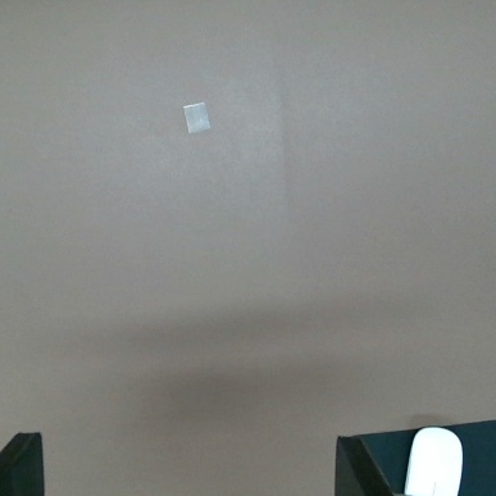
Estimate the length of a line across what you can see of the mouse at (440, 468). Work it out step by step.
Physical size ~ 6.1 cm
Edges: (409, 463), (462, 473)
Apparent size = sqrt((462 - 409)**2 + (473 - 463)**2) = 54 px
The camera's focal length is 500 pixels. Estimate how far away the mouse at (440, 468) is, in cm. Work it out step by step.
Depth = focal length * physical size / apparent size = 500 * 6.1 / 54 = 56.5 cm
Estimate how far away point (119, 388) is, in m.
0.586
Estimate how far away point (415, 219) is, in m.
0.551
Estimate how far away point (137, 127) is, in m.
0.548
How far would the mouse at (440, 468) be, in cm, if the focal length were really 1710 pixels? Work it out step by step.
Depth = focal length * physical size / apparent size = 1710 * 6.1 / 54 = 193.2 cm
